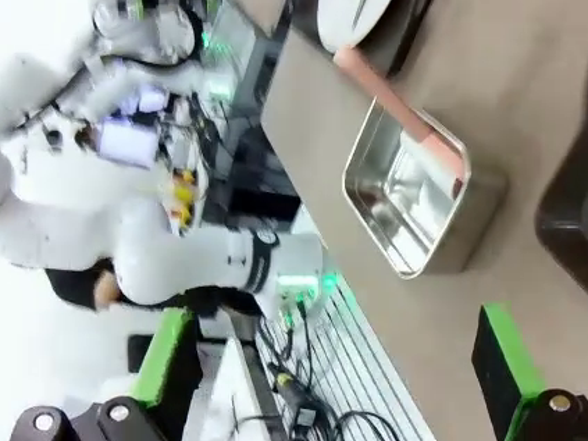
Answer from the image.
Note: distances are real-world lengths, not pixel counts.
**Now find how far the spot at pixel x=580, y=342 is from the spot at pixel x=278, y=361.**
86.8cm

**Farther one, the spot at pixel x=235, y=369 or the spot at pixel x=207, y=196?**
the spot at pixel x=207, y=196

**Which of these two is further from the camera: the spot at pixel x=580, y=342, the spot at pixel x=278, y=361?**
the spot at pixel x=278, y=361

